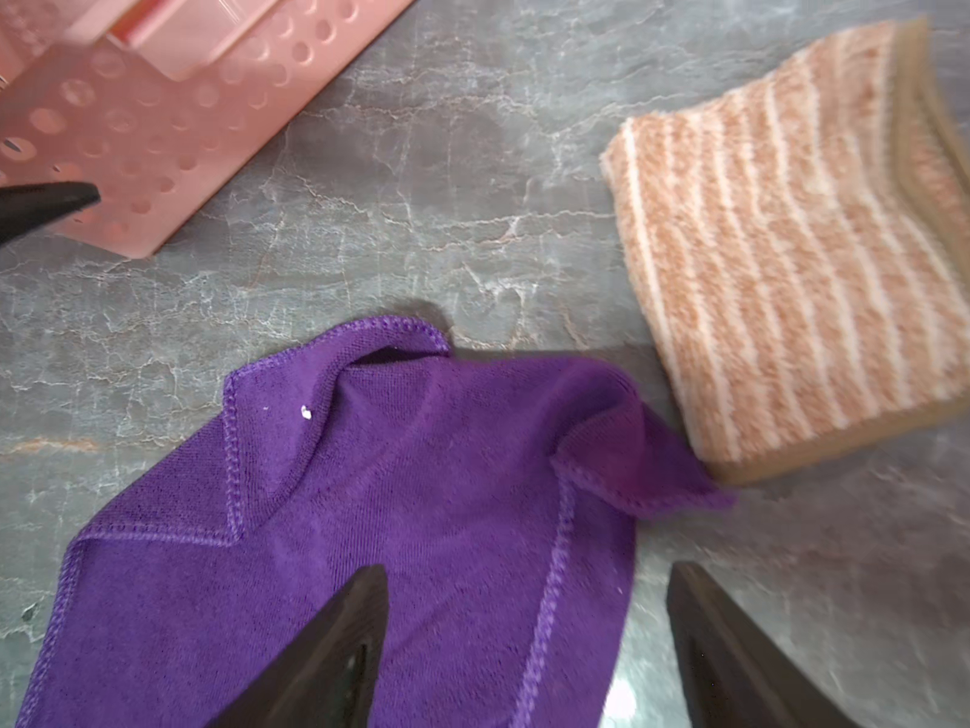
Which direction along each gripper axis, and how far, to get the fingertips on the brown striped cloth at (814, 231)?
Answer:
The fingertips will meet the brown striped cloth at (814, 231) after a gripper-frame move of 11.1 cm right, 5.9 cm up and 9.9 cm forward.
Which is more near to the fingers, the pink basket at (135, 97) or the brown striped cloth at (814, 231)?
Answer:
Comparing distances from the fingertips to the pink basket and to the brown striped cloth, the shorter one belongs to the brown striped cloth.
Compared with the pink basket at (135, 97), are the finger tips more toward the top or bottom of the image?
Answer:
The finger tips are closer to the bottom edge than the pink basket at (135, 97).
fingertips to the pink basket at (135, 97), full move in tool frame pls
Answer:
In the end effector's own frame, reaching the pink basket at (135, 97) takes a move of 15.3 cm left, 10.2 cm up and 12.1 cm forward.
